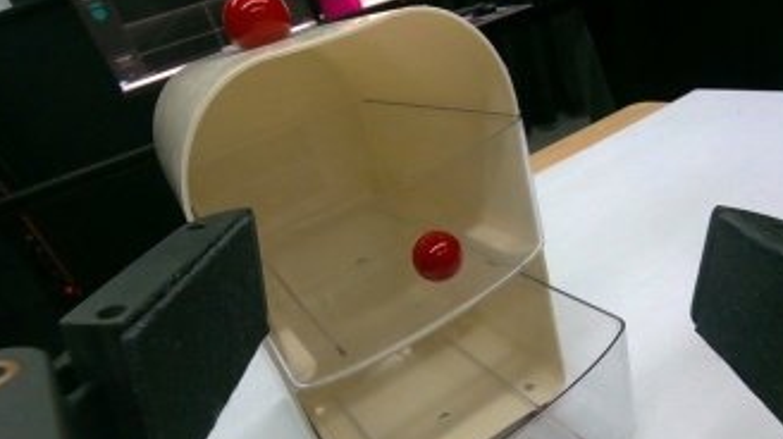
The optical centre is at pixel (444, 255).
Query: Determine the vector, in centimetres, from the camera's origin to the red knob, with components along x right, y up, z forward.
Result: (-0.2, 0.0, 17.0)
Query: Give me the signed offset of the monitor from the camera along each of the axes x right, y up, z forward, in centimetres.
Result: (-77.5, 68.4, 143.5)
